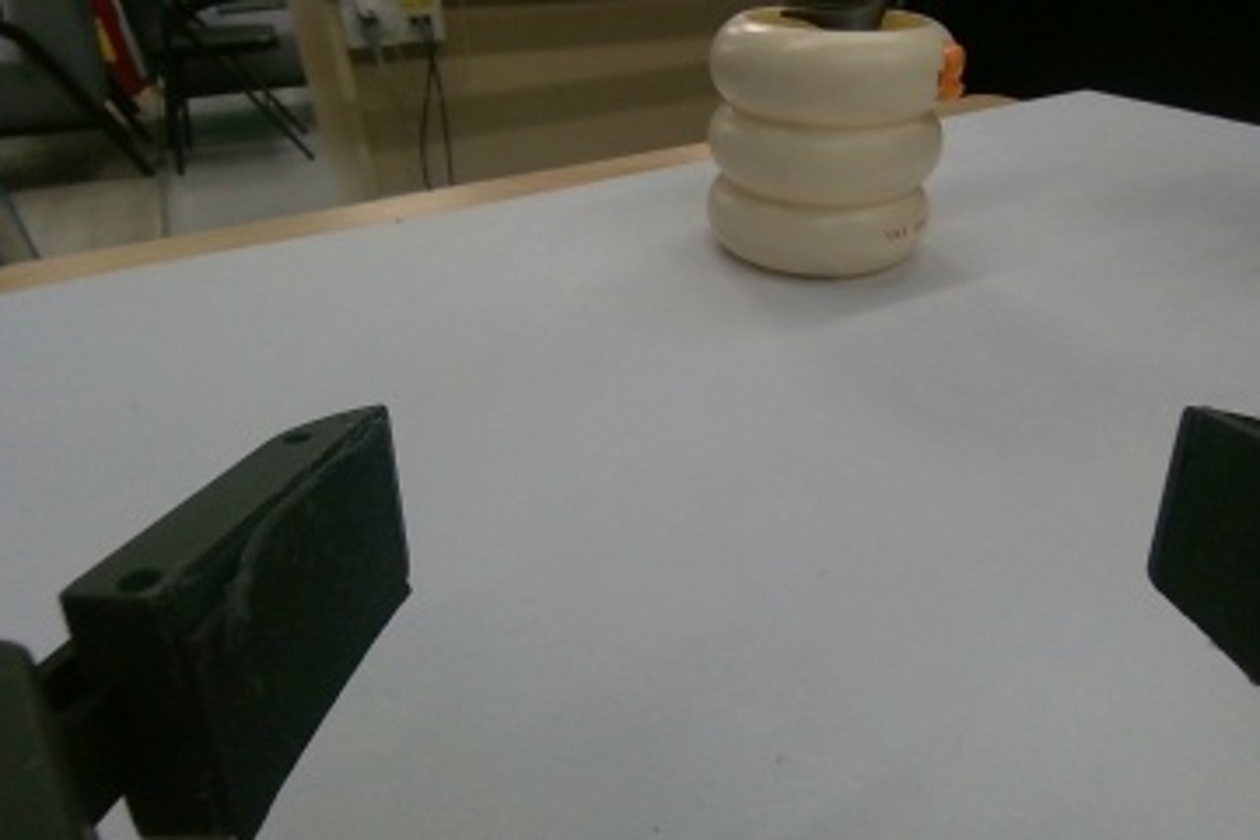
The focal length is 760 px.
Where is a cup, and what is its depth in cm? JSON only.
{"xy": [827, 145], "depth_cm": 30.1}
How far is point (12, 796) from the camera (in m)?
0.044
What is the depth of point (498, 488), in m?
0.221
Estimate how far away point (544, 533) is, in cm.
20.6
